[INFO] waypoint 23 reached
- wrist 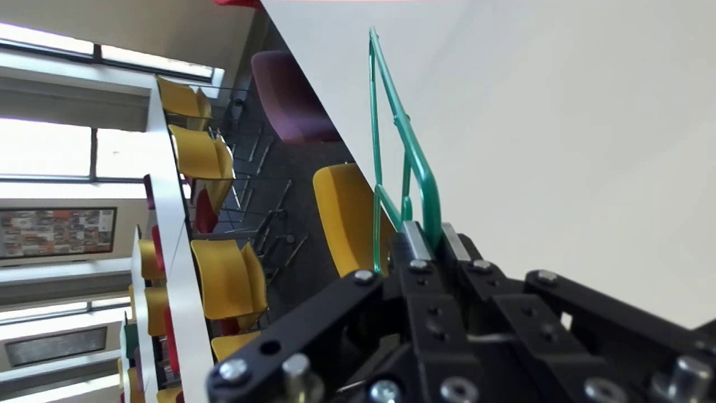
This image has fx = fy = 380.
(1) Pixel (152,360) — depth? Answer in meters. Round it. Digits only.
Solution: 3.4
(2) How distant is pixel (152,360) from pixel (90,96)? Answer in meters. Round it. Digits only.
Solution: 2.3
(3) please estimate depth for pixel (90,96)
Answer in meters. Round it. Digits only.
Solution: 3.2
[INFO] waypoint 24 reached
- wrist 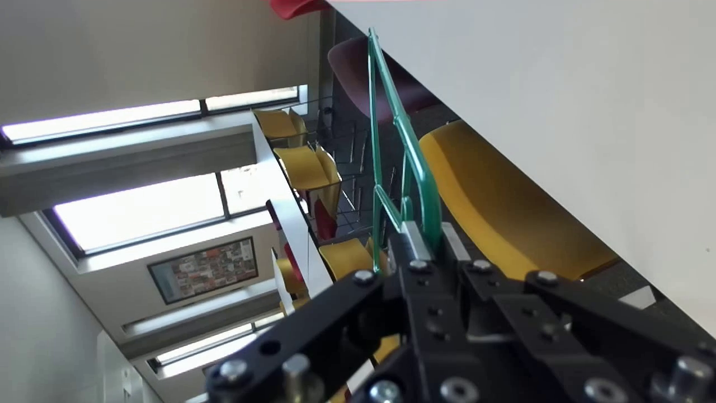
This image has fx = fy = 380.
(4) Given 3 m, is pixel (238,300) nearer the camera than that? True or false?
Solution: False
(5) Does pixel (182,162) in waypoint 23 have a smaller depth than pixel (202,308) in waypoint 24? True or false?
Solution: True
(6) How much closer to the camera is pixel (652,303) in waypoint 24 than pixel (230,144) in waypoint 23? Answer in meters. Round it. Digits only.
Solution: 3.2
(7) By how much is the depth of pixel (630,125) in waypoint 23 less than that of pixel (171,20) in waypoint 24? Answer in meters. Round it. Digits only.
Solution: 2.5
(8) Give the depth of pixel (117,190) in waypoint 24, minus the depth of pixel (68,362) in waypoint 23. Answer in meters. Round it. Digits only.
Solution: -2.9
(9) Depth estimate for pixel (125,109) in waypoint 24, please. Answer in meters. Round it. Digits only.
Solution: 3.2
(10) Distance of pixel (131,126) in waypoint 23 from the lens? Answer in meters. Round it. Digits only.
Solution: 3.5
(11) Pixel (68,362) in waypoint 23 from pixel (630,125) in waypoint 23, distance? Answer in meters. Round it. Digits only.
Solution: 8.3
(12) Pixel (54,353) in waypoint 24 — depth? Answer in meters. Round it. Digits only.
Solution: 3.5
